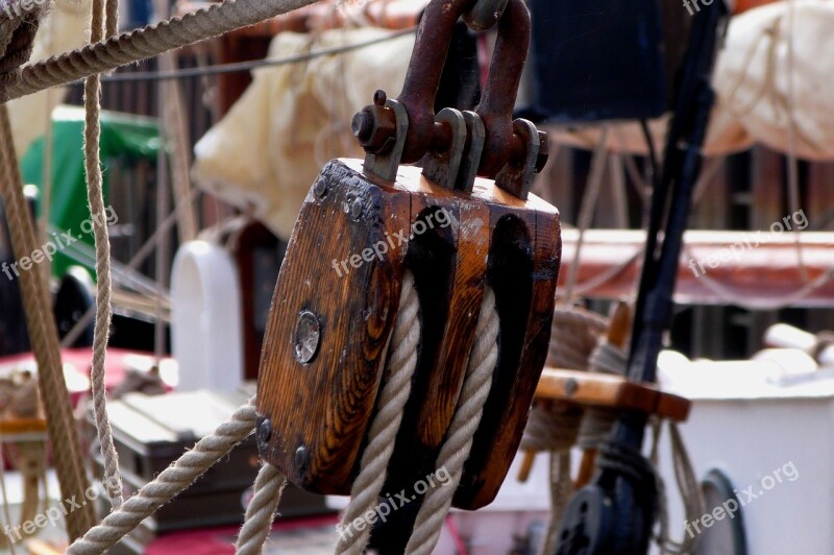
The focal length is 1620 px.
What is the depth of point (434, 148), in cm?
109.5
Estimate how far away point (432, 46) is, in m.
1.094
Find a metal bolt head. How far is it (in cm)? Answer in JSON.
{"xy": [307, 337], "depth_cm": 111.1}
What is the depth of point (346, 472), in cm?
109.1
